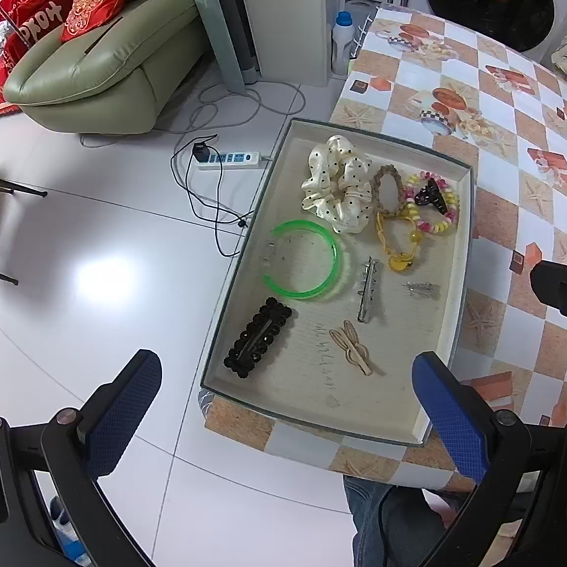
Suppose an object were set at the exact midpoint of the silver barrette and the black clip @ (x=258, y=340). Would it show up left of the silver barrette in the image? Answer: Yes.
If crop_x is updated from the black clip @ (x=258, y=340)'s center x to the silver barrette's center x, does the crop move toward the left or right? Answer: Right.
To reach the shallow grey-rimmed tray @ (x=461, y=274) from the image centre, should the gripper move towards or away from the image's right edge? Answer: Towards.
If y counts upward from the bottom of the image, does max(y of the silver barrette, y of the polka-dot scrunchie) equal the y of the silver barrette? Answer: No.
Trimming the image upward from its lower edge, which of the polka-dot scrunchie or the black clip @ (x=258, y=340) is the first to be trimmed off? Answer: The black clip.
